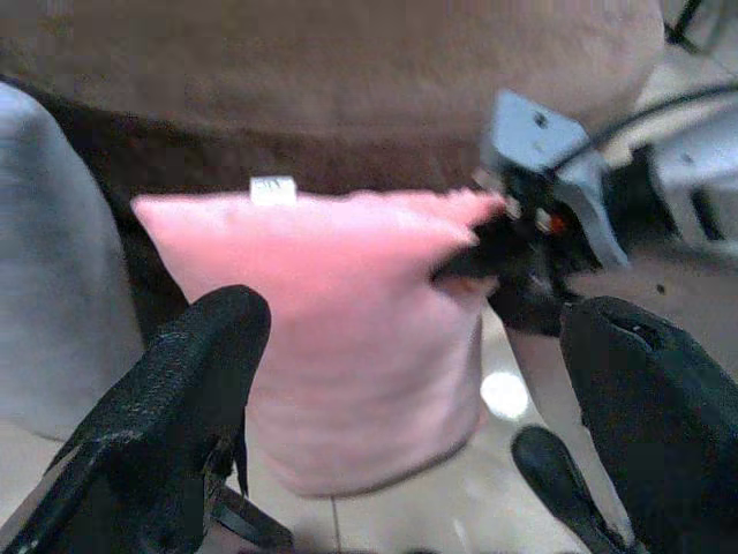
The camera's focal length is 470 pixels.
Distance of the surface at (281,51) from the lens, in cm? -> 33.2 cm
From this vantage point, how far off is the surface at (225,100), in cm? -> 33.8 cm
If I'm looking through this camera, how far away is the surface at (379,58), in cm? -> 33.5 cm
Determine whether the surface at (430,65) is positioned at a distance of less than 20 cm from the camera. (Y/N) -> N
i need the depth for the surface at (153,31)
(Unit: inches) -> 13.1 in
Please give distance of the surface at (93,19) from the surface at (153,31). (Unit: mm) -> 47 mm
